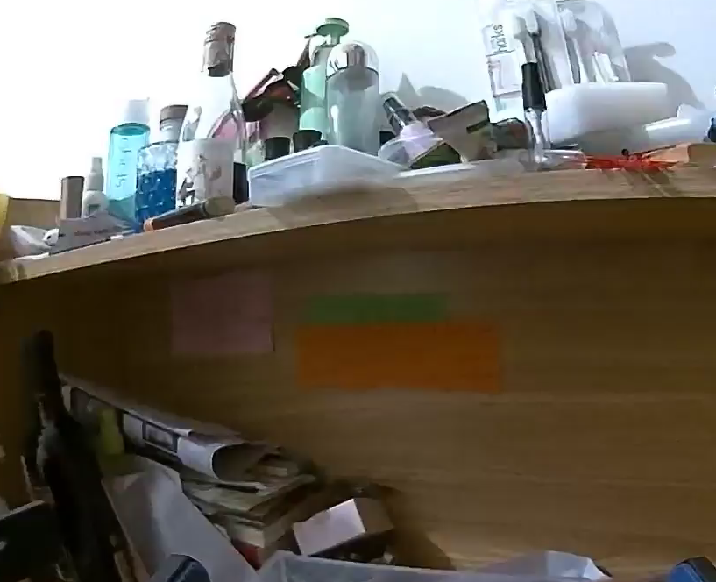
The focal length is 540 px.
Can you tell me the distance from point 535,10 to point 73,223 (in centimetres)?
42.6

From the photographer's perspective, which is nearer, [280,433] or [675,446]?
[675,446]

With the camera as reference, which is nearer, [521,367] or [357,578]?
[357,578]

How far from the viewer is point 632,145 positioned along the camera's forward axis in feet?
0.902

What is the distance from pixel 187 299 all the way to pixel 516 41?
17.35 inches

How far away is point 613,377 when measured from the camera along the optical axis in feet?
1.393

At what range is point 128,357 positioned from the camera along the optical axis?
65.9 centimetres

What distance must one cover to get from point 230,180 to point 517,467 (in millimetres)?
348

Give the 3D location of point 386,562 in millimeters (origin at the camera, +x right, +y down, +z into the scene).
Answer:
(21, 247, 451)

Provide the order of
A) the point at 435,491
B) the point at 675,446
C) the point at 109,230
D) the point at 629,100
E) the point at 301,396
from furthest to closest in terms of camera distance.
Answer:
the point at 301,396, the point at 435,491, the point at 109,230, the point at 675,446, the point at 629,100

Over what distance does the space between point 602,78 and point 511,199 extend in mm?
234

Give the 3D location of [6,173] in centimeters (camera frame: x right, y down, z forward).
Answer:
(-63.9, -25.0, 82.1)

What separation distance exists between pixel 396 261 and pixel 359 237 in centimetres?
14.8

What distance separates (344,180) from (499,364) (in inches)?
10.41

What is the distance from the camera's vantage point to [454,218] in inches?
11.75

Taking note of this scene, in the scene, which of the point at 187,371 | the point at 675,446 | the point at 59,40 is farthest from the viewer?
the point at 59,40

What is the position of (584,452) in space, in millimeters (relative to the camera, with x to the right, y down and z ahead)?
(200, 139, 434)

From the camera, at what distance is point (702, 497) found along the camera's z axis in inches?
15.10

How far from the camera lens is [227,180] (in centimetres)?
37.8

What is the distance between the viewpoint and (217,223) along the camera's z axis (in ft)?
1.060

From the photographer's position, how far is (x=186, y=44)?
640mm

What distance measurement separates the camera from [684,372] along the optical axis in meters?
0.396

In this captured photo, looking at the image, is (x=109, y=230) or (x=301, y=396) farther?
(x=301, y=396)
